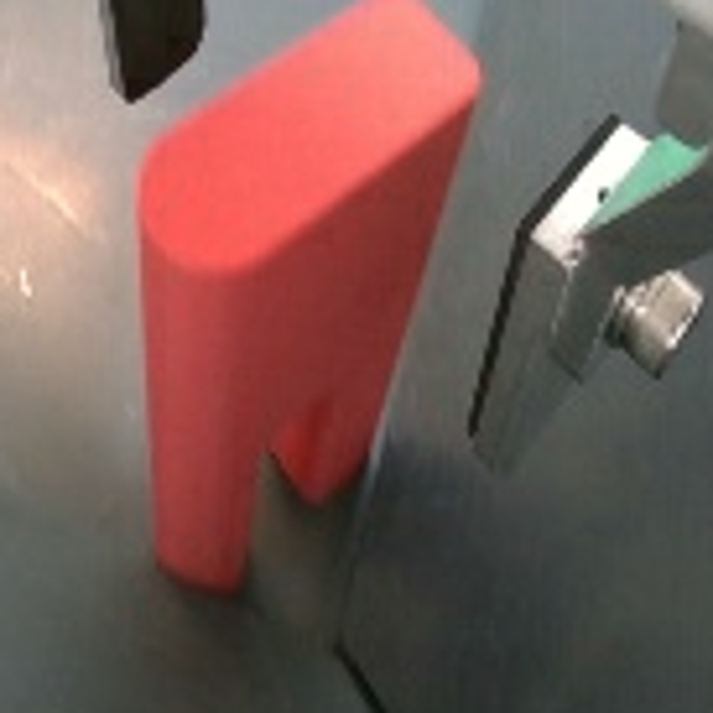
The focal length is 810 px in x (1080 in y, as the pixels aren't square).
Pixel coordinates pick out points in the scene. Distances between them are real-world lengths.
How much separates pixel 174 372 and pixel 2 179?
0.465ft

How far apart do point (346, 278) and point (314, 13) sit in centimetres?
17.6

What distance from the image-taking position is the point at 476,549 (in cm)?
17.8

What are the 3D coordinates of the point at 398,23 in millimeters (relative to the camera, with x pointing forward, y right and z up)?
(146, 7, 44)

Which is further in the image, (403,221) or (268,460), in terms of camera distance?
(268,460)

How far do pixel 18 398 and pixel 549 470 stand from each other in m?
0.138

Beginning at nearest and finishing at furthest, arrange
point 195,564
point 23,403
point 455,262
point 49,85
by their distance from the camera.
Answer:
point 195,564 → point 23,403 → point 455,262 → point 49,85

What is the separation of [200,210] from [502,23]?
19.5 centimetres

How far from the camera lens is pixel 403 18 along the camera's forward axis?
14.6cm

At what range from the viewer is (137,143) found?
0.847 feet

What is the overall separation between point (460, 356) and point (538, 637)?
6.8 cm

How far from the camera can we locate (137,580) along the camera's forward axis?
185 millimetres

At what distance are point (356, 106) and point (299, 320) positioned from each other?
2.8 centimetres

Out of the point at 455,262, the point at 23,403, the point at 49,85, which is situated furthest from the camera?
the point at 49,85

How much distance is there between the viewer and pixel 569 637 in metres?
0.154

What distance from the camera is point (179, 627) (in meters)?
0.174

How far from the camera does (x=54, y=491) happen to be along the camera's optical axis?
0.203 m

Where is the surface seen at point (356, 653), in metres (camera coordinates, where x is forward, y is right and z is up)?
(0.186, 0.000, -0.051)

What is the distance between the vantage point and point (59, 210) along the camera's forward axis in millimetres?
241

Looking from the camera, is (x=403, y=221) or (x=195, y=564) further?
(x=195, y=564)

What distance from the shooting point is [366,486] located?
0.220 m

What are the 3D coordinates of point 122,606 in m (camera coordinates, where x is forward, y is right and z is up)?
(0.172, -0.051, -0.041)

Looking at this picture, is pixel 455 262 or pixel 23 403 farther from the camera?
pixel 455 262
